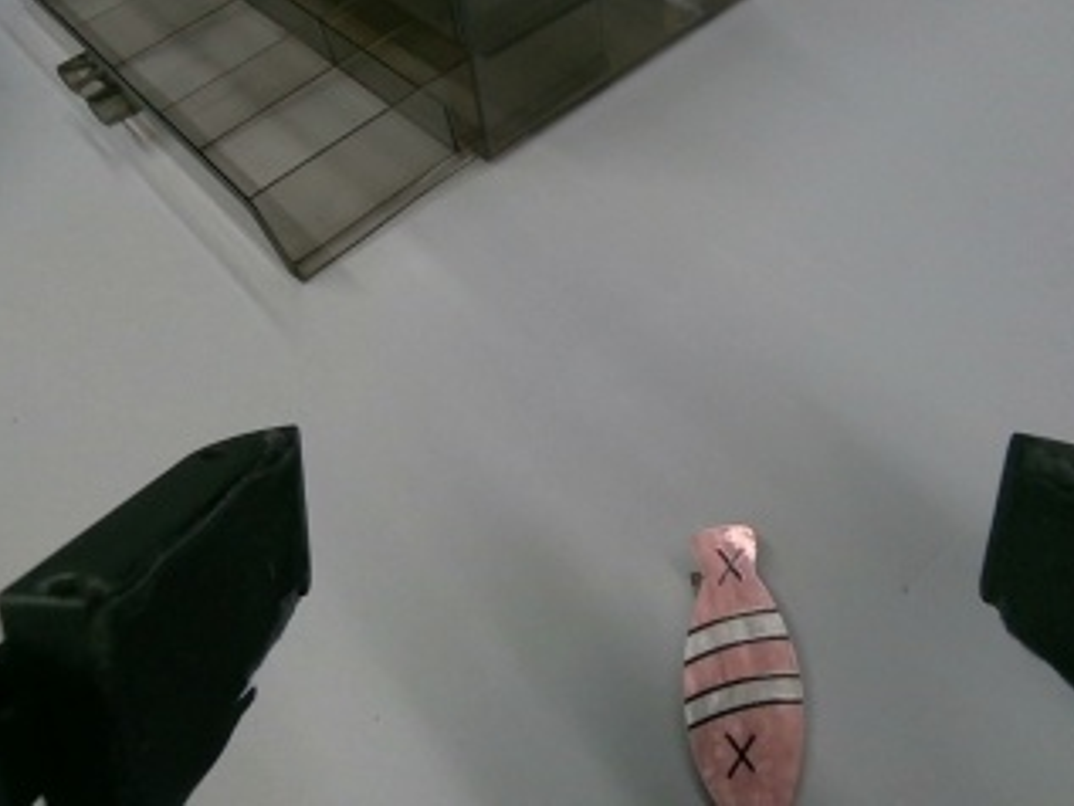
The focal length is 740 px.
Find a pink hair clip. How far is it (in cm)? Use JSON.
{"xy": [740, 675], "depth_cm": 14.6}
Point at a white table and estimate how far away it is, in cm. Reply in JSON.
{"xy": [869, 299], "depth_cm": 19.8}
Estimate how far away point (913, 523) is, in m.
0.164
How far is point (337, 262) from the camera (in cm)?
21.9
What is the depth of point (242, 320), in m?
0.210
